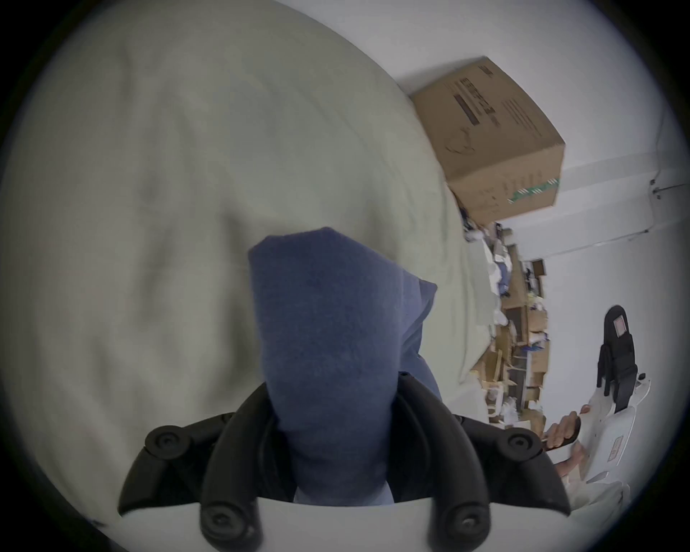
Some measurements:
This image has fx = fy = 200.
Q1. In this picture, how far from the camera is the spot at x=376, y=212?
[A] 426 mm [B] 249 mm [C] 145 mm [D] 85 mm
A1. B

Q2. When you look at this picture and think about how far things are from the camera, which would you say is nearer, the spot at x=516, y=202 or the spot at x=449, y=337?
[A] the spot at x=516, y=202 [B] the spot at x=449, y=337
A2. B

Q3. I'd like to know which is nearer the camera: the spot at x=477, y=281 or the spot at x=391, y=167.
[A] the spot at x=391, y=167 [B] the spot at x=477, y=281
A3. A

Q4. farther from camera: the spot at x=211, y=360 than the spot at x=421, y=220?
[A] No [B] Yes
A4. A

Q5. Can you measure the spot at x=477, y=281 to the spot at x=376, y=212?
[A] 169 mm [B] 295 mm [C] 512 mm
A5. C

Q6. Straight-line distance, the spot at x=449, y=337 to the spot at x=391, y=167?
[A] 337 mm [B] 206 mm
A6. A

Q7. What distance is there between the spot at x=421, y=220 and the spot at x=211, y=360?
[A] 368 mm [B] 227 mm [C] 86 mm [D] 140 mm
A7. A

